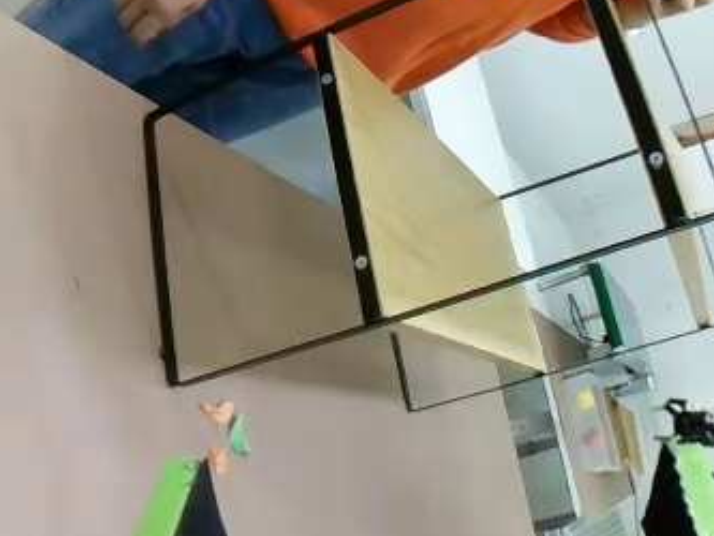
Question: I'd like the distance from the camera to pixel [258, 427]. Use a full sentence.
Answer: The z-distance from the camera to pixel [258, 427] is 60.6 cm.

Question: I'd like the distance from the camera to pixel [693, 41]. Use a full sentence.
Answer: The z-distance from the camera to pixel [693, 41] is 294.7 cm.

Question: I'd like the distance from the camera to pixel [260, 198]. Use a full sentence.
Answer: The z-distance from the camera to pixel [260, 198] is 73.5 cm.

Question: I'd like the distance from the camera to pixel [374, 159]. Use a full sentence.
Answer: The z-distance from the camera to pixel [374, 159] is 49.7 cm.

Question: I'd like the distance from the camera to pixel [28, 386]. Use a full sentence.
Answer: The z-distance from the camera to pixel [28, 386] is 40.6 cm.

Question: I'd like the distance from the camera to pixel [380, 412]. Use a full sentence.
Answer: The z-distance from the camera to pixel [380, 412] is 82.9 cm.

